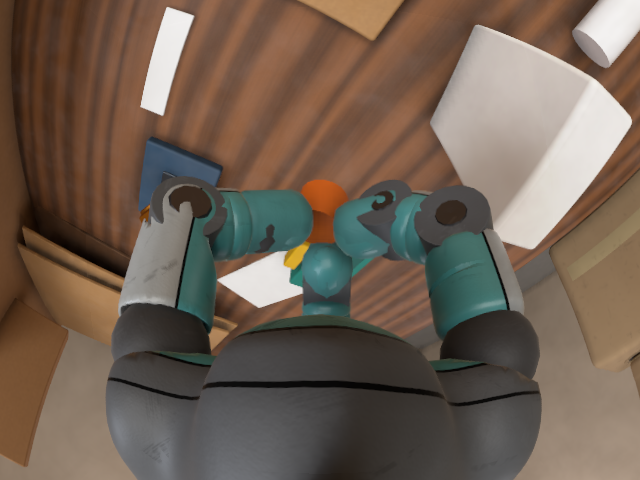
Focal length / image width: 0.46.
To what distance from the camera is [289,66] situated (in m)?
0.27

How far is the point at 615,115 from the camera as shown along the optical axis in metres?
0.10

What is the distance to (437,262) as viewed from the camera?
0.07 m

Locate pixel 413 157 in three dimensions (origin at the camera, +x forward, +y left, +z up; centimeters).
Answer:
(34.1, -11.4, 10.1)

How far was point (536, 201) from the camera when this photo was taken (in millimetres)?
156

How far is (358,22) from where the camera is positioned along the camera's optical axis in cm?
22.3

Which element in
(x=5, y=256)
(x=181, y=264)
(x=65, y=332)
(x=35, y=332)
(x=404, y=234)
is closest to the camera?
(x=181, y=264)

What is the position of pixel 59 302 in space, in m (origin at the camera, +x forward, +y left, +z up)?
(0.543, 0.666, -0.160)

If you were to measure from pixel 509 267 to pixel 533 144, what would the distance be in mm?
137

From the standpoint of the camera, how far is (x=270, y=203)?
9.5 centimetres

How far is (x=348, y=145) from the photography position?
0.34 m

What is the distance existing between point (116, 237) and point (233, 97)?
0.38 metres

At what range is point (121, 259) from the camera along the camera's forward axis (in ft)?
1.68

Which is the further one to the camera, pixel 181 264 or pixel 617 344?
pixel 617 344

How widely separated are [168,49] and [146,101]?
74 mm

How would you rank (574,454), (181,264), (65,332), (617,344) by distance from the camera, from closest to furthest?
1. (181,264)
2. (617,344)
3. (65,332)
4. (574,454)

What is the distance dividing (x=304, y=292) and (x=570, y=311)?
2207 mm

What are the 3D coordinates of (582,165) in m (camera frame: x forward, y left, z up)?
(0.131, -0.164, 0.047)

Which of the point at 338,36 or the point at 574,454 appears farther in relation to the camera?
the point at 574,454

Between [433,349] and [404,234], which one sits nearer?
[404,234]

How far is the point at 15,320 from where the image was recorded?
38.7cm

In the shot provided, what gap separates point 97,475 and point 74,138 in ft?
5.50

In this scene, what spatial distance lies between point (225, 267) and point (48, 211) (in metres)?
0.41
